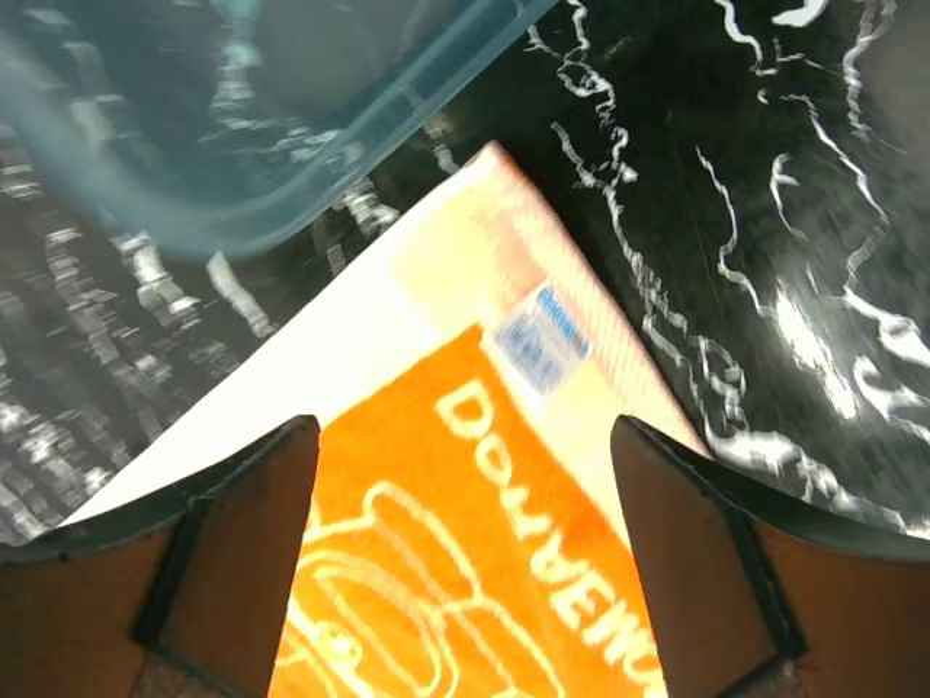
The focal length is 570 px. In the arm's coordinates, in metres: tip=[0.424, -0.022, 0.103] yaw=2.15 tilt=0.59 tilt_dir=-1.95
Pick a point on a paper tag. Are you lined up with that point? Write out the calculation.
Paper tag: at (544, 342)
Spot straight below the gripper: (540, 329)
Offset right in the picture ≈ 0.003 m
Offset up in the picture ≈ -0.004 m
Picture right, in the arm's axes = (cos(yaw), sin(yaw)) = (cos(2.15), sin(2.15)) = (-0.547, 0.837)
Picture up, in the arm's axes = (-sin(yaw), cos(yaw)) = (-0.837, -0.547)
Move = offset right × picture right + offset up × picture up = 0.003 × (-0.547, 0.837) + (-0.004) × (-0.837, -0.547) = (0.002, 0.005) m
New position = tip + move = (0.424, -0.022) + (0.002, 0.005) = (0.426, -0.017) m
Distance to move = √(0.002² + 0.005²) = 0.005 m
Lined up (within 0.02 m)? 0.005 < 0.02, so yes
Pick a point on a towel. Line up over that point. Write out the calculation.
Towel: at (467, 567)
Spot straight below the gripper: (540, 329)
Offset right in the picture ≈ -0.038 m
Offset up in the picture ≈ -0.144 m
Picture right, in the arm's axes = (cos(yaw), sin(yaw)) = (cos(2.15), sin(2.15)) = (-0.547, 0.837)
Picture up, in the arm's axes = (-sin(yaw), cos(yaw)) = (-0.837, -0.547)
Move = offset right × picture right + offset up × picture up = -0.038 × (-0.547, 0.837) + (-0.144) × (-0.837, -0.547) = (0.141, 0.047) m
New position = tip + move = (0.424, -0.022) + (0.141, 0.047) = (0.565, 0.025) m
Distance to move = √(0.141² + 0.047²) = 0.149 m
Already lined up (within 0.02 m)? 0.149 ≥ 0.02, so no
